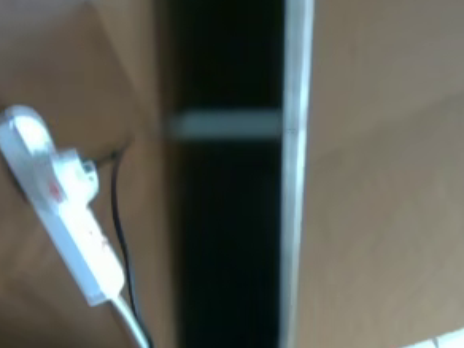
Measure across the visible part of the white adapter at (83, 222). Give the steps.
Actual span ≈ 21.7 cm
Edges: (16, 107), (121, 287)
Span in the image = sqrt((121 - 16)^2 + (287 - 107)^2) = 208 px
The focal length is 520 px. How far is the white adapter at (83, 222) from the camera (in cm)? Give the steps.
Depth = focal length * actual span / span in the image = 520 * 21.7 / 208 = 54.2 cm
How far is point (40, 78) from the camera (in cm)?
63.7
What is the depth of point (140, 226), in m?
0.74
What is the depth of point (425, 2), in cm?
79.8
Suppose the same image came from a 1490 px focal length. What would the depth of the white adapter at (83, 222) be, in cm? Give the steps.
Depth = focal length * actual span / span in the image = 1490 * 21.7 / 208 = 155.4 cm
